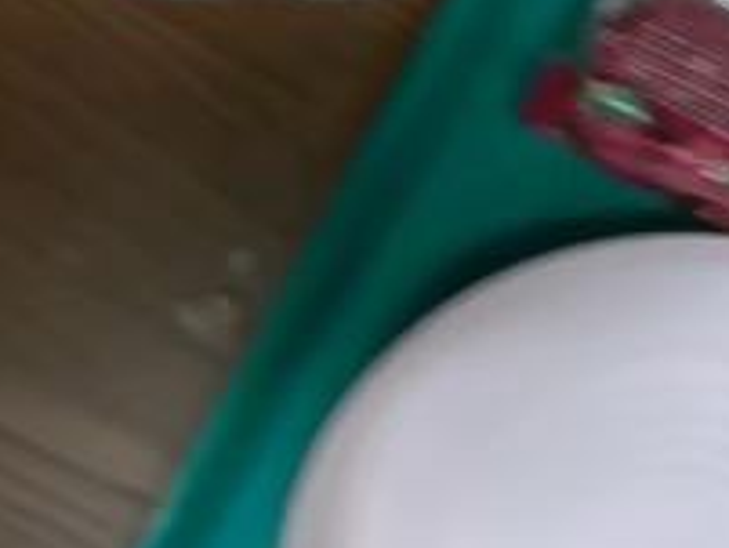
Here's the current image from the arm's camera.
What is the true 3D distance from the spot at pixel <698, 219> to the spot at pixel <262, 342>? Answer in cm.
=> 10.3 centimetres
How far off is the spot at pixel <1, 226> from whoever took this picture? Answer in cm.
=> 29.8 centimetres
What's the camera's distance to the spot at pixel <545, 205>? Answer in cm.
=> 27.0 centimetres
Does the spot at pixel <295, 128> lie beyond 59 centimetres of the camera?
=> No
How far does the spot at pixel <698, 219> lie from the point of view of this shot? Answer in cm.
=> 26.4 centimetres
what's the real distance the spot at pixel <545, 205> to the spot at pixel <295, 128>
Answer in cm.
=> 6.0 centimetres
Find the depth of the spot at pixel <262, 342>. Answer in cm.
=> 27.8 centimetres
